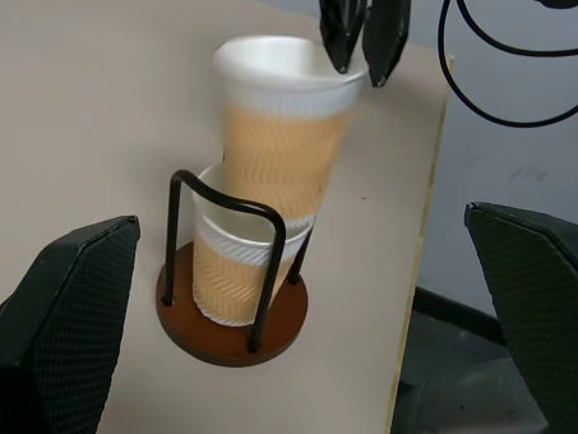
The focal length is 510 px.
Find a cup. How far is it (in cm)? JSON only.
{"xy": [289, 105], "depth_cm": 22.4}
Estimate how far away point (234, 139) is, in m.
0.25
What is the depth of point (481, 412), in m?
0.42
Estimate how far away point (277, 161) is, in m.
0.24
